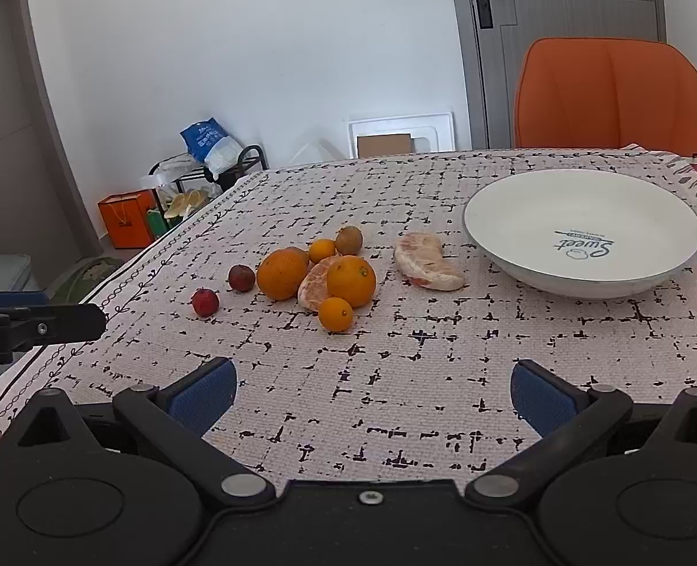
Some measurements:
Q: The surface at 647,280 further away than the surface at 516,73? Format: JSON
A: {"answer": false}
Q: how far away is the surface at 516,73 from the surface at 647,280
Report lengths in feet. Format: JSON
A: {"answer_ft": 5.2}
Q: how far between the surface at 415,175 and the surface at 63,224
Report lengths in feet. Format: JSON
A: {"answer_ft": 8.9}
